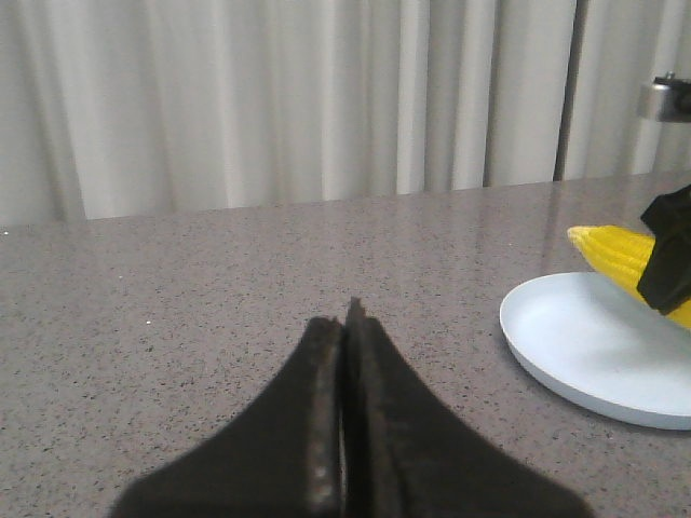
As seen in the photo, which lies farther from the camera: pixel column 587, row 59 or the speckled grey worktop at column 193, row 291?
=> Pixel column 587, row 59
